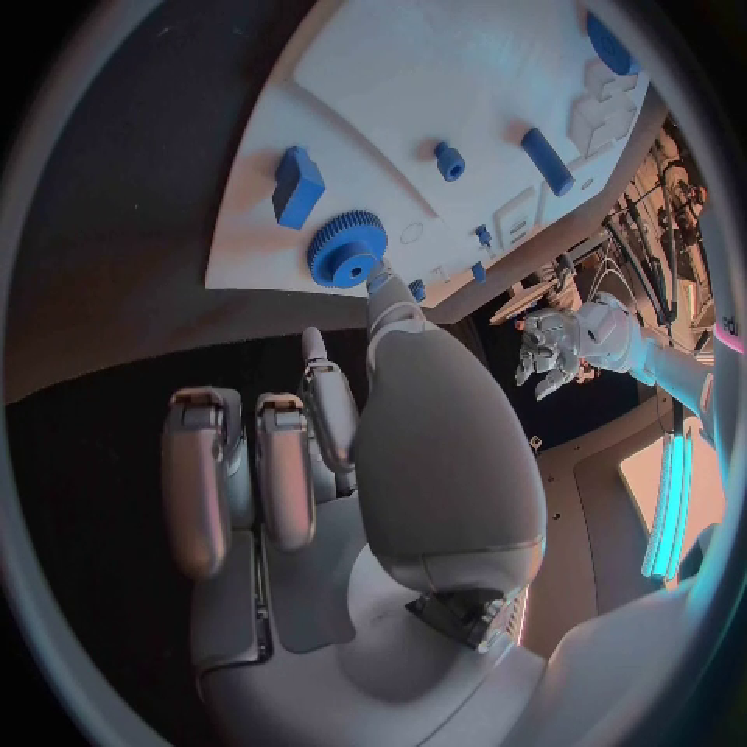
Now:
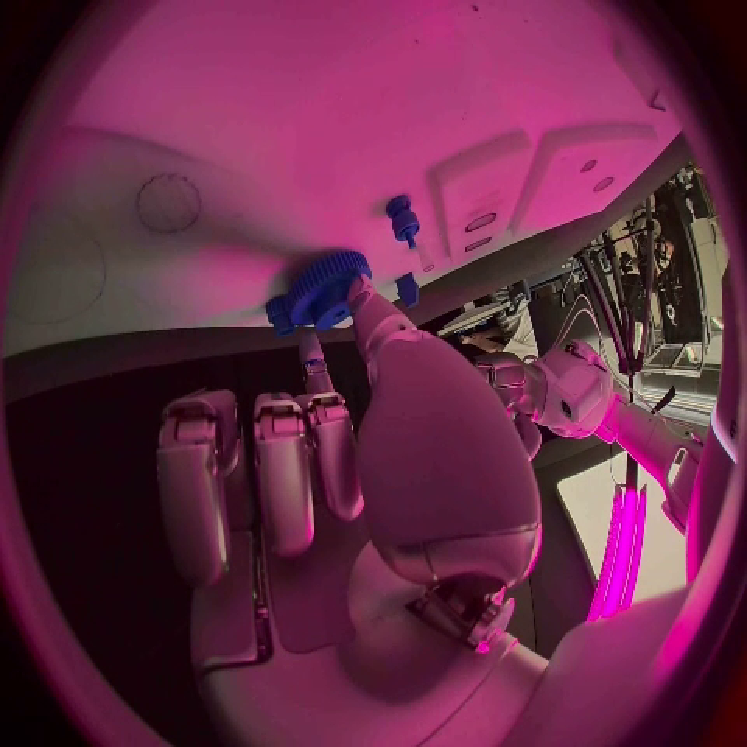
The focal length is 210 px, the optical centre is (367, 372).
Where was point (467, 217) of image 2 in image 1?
[511, 227]
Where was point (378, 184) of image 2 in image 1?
[475, 222]
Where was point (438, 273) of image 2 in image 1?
[495, 259]
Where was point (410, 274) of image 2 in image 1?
[479, 262]
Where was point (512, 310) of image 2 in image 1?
[560, 286]
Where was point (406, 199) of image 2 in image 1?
[484, 226]
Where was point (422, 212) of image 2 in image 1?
[489, 229]
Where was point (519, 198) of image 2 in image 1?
[536, 210]
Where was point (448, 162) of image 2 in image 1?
[501, 208]
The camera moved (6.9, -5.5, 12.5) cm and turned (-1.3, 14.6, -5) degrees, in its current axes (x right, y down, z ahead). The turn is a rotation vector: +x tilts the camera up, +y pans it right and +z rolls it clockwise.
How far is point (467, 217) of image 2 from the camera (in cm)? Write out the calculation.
Same point in image 1: (511, 227)
Lens distortion: too large to triangulate
Depth ≈ 11.0 cm
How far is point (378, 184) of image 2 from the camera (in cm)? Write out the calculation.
Same point in image 1: (475, 222)
Lens distortion: too large to triangulate
Depth ≈ 7.9 cm
